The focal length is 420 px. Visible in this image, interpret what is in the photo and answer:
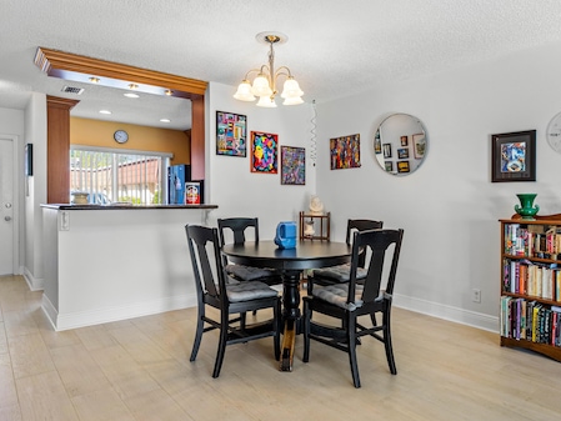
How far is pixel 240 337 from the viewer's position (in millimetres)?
2737

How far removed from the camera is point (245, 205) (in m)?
4.50

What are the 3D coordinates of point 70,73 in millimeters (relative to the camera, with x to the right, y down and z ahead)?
(-1758, -1158, 3543)

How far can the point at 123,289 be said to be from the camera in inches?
150

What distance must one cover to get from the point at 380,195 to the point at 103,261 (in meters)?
2.73

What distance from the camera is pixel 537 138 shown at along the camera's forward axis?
10.0 feet

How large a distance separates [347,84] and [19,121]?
14.8 ft

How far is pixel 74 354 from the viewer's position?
298cm

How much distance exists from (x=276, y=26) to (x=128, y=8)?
0.95 metres

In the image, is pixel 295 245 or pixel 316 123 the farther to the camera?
pixel 316 123

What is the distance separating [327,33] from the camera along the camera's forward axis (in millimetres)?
2910

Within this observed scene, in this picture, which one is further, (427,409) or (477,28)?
(477,28)

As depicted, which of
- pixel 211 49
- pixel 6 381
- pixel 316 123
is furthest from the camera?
pixel 316 123

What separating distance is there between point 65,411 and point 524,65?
12.5ft

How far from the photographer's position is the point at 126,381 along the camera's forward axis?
2538mm

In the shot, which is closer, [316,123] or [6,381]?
[6,381]

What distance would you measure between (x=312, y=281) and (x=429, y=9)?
2.12 meters

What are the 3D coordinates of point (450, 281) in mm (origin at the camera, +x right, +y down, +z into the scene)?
(1532, 638, 3685)

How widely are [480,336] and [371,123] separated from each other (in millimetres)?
2323

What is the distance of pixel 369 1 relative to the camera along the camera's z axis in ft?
7.98

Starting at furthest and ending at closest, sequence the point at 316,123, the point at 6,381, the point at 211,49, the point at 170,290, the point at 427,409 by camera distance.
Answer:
the point at 316,123 → the point at 170,290 → the point at 211,49 → the point at 6,381 → the point at 427,409

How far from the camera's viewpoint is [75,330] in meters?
3.49

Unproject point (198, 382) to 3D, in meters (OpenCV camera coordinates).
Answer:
(-0.48, 1.01, 2.50)
